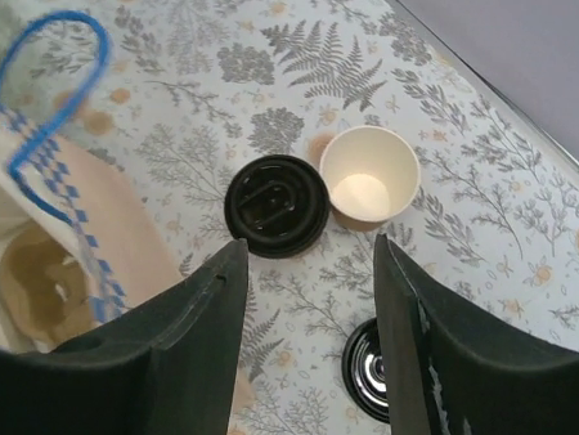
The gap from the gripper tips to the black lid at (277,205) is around 26.6cm.
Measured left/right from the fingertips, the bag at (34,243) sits 25.2cm to the left.
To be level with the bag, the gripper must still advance 16.7cm.
